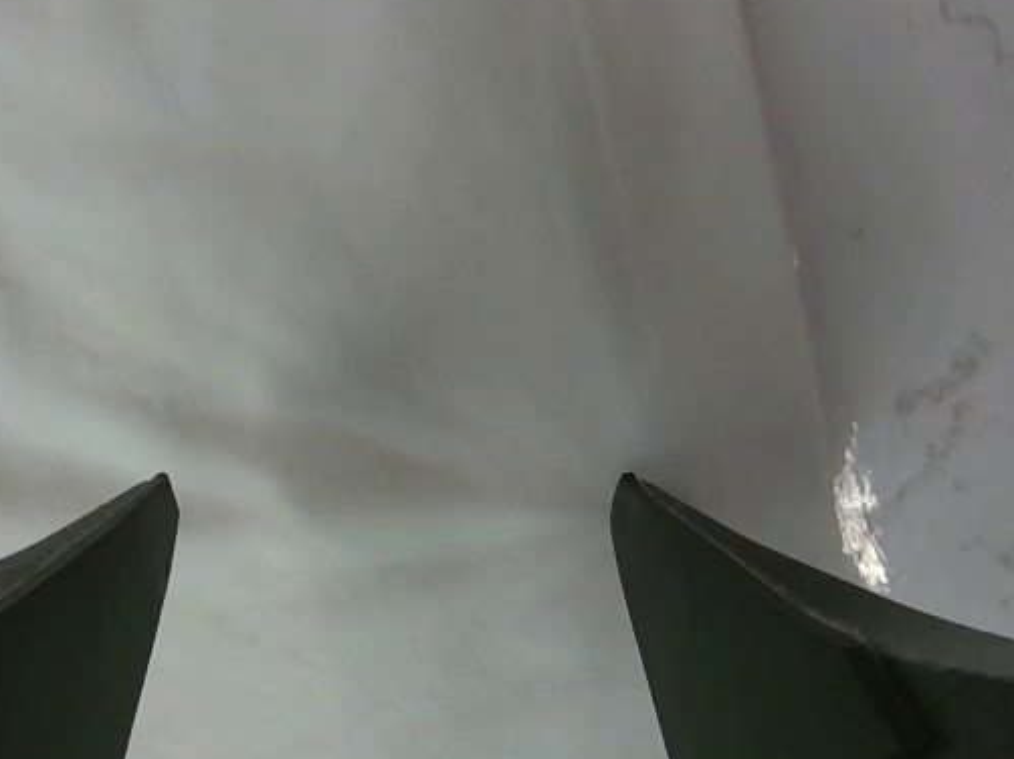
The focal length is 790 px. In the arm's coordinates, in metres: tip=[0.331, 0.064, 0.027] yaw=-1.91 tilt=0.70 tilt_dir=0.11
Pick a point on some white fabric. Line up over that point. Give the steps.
White fabric: at (233, 198)
Spot straight below the gripper: (423, 470)
Error right in the image ≈ -0.041 m
Error up in the image ≈ 0.056 m
Image right, in the arm's axes = (cos(yaw), sin(yaw)) = (cos(-1.91), sin(-1.91)) = (-0.333, -0.943)
Image up, in the arm's axes = (-sin(yaw), cos(yaw)) = (0.943, -0.333)
Move = error right * image right + error up * image up = -0.041 * (-0.333, -0.943) + 0.056 * (0.943, -0.333) = (0.066, 0.020) m
Goal = tip + move = (0.331, 0.064) + (0.066, 0.020) = (0.397, 0.084) m
Distance to move = sqrt(0.066^2 + 0.020^2) = 0.069 m
Lined up to begin with (within 0.02 m)? 0.069 >= 0.02, so no
